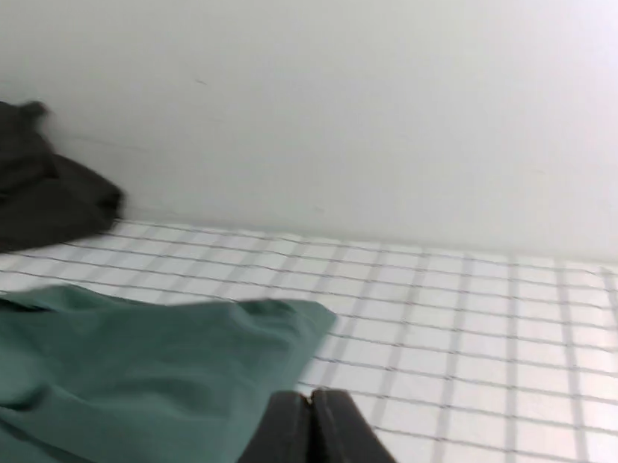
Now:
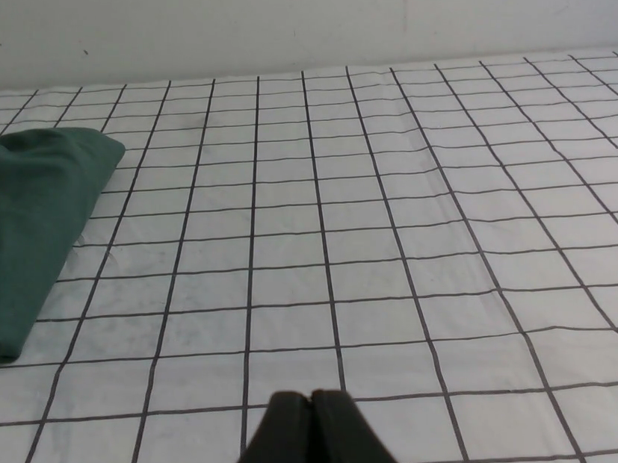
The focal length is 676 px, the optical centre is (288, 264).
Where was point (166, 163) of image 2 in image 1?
[369, 337]
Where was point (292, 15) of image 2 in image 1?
[510, 205]
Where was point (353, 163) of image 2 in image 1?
[551, 376]
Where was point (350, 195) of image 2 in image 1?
[544, 414]
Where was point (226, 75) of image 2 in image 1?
[435, 247]
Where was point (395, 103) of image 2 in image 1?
[604, 313]
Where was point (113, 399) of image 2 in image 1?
out of view
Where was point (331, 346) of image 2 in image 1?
out of view
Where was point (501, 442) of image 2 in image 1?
out of view
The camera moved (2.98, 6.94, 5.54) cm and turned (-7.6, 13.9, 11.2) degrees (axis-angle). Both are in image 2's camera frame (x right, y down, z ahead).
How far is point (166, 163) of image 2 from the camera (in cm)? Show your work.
In image 1: (369, 337)
Lens distortion: small
Without the rotation = (369, 337) rotated by (7.6, -13.9, -11.2) degrees = (209, 246)
Shift in y = 246 − 163 = 83 px
Pixels from centre = 246 − 264 = -18 px
Depth = (focal length × move down − pixels from centre × move ahead) ÷ shift = (676 × 6.94 − (-18) × 5.54) ÷ 83 = (4691.44 − (-99.72)) ÷ 83 = 4791.16 ÷ 83 = 57.7 cm
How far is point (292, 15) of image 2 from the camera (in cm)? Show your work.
In image 1: (510, 205)
Lens distortion: small
Without the rotation = (510, 205) rotated by (7.6, -13.9, -11.2) degrees = (319, 92)
Shift in y = 92 − 15 = 77 px
Pixels from centre = 92 − 264 = -172 px
Depth = (focal length × move down − pixels from centre × move ahead) ÷ shift = (676 × 6.94 − (-172) × 5.54) ÷ 77 = (4691.44 − (-952.88)) ÷ 77 = 5644.32 ÷ 77 = 73.3 cm
